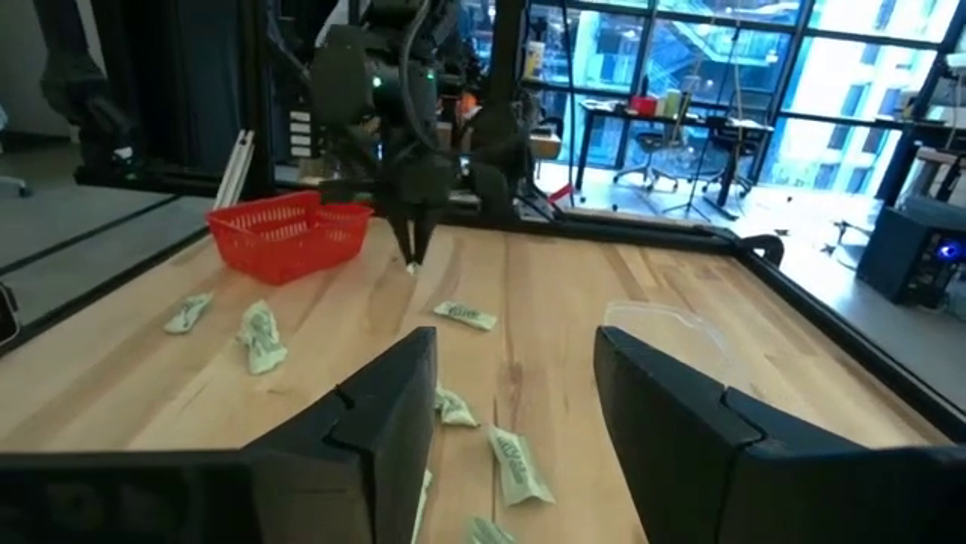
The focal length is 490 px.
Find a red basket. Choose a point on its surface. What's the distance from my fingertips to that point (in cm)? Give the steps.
Where the fingertips would meet: pixel (527, 354), depth ≈ 10.9 cm
Red basket: pixel (273, 251), depth ≈ 47.6 cm
Ahead = object depth - fingertip depth = 47.6 - 10.9 = 36.7 cm
Right of the fingertips ≈ -20.9 cm
Down from the fingertips ≈ -3.7 cm
Distance = sqrt(ahead^2 + right^2 + down^2) = sqrt(36.7^2 + (-20.9)^2 + (-3.7)^2) = 42.4 cm
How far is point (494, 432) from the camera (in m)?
0.322
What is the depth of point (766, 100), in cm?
399.6
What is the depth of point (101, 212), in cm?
284.8
